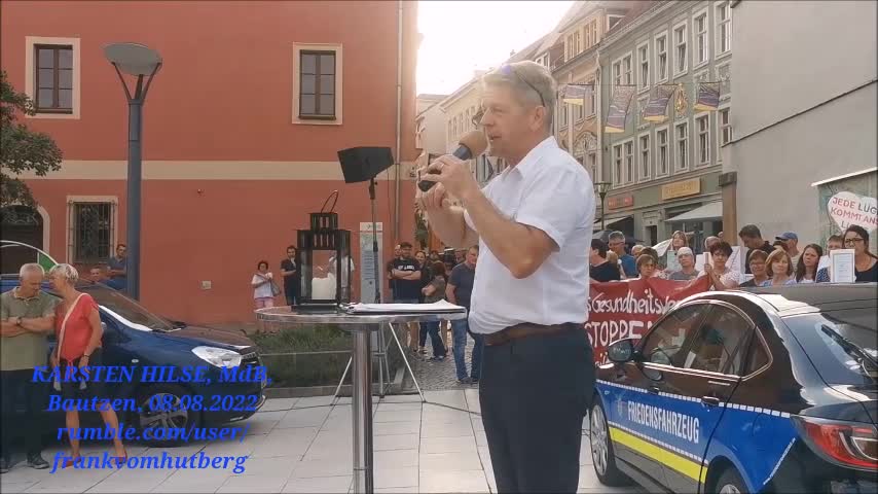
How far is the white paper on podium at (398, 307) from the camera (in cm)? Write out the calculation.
Opposite edges: (345, 310), (462, 306)
True span ≈ 37.5 cm
Apparent span = √((462 − 345)² + (310 − 306)²) = 117 px
Focal length ≈ 800 px
Depth = focal length × true span ÷ apparent span = 800 × 37.5 ÷ 117 = 256.4 cm
